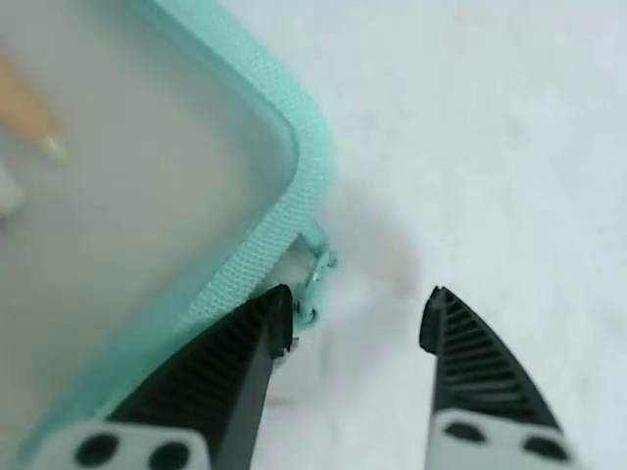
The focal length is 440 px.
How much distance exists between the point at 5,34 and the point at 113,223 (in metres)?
0.07

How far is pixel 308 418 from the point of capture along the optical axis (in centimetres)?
15.4

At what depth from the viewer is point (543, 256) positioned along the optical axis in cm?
14.9

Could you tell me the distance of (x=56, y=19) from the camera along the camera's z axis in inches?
5.49

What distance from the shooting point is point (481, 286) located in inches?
5.88

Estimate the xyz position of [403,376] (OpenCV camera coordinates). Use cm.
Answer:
(2.8, 4.9, 15.3)

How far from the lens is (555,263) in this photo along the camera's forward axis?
5.89 inches

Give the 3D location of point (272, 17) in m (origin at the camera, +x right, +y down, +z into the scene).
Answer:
(-0.017, -0.071, 0.145)

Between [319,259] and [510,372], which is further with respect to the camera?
[319,259]

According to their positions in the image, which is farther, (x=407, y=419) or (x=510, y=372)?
(x=407, y=419)

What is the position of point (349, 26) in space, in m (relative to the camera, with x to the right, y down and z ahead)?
(0.008, -0.069, 0.146)

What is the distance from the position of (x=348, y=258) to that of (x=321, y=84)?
0.06 meters

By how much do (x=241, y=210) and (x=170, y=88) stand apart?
0.04 meters

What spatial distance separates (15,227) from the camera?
0.479ft

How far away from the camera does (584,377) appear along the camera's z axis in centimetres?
15.2

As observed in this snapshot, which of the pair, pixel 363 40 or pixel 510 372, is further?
pixel 363 40

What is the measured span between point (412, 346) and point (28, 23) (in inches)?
6.45

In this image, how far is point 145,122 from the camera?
0.14 m

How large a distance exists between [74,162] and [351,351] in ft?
0.36

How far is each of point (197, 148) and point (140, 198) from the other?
2.5cm

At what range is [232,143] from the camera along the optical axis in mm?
145
